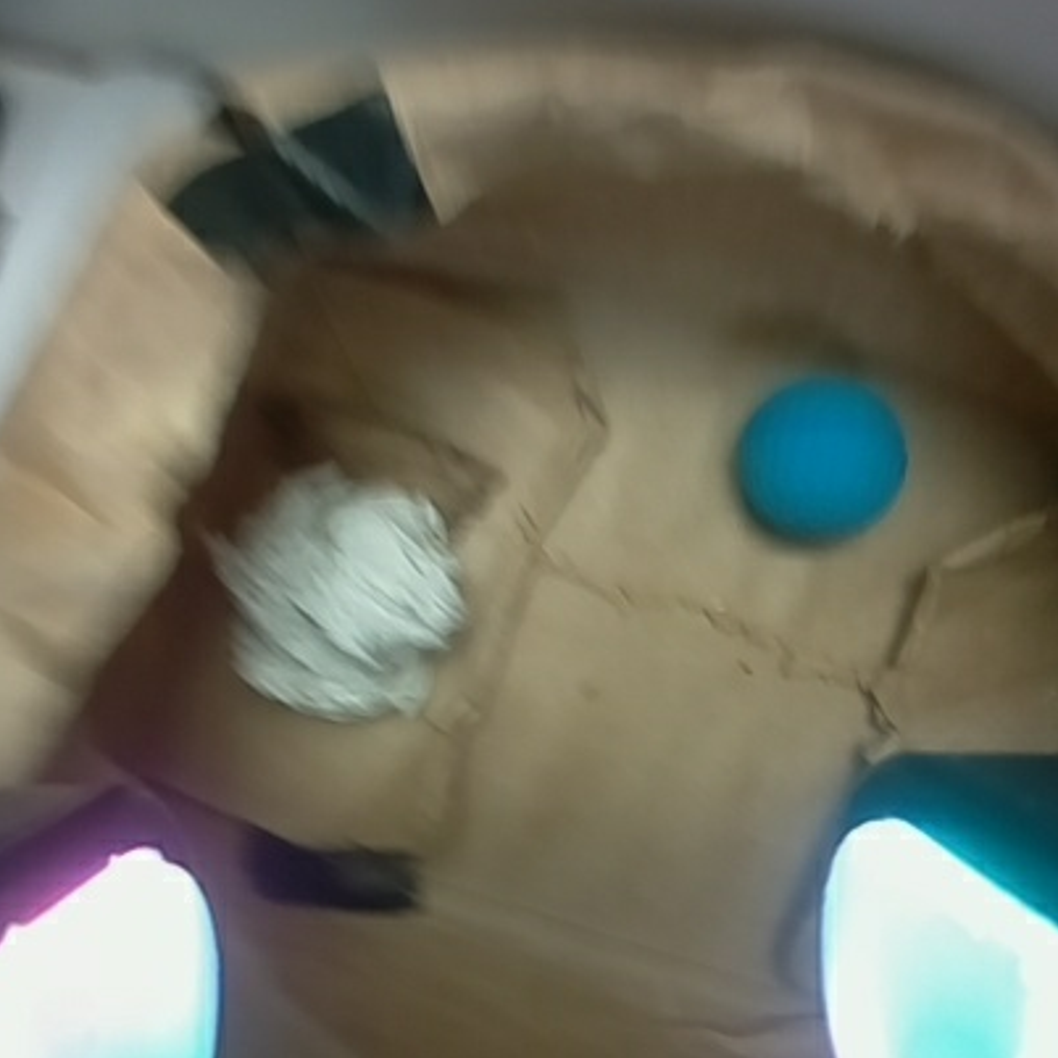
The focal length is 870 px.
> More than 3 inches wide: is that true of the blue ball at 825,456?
no
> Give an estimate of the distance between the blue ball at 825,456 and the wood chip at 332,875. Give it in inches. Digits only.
6.7
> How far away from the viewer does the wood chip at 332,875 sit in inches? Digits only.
9.3
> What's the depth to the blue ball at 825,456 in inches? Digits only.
8.4
